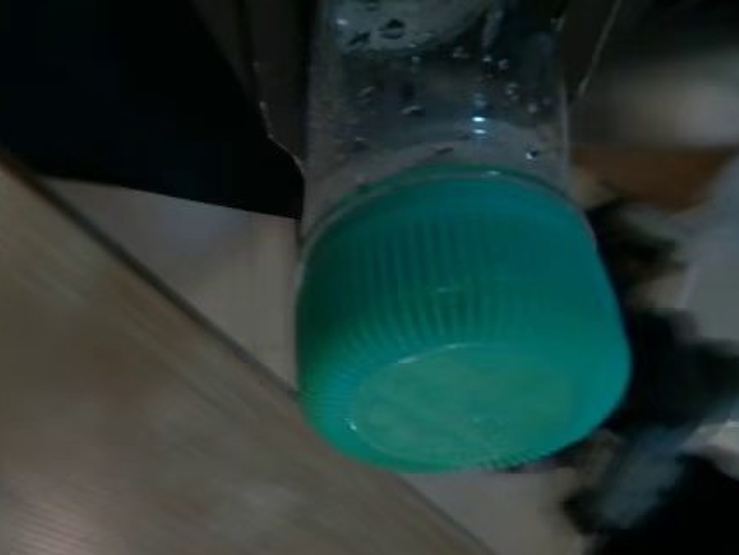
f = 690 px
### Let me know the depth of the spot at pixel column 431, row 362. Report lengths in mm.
66 millimetres

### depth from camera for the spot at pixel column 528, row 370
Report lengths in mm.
72 millimetres

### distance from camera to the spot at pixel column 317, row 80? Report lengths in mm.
76 millimetres

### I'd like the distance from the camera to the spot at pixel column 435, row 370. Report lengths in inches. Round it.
3 inches

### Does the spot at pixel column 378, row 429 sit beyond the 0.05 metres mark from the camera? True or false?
true

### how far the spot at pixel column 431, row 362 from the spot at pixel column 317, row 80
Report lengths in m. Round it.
0.03 metres

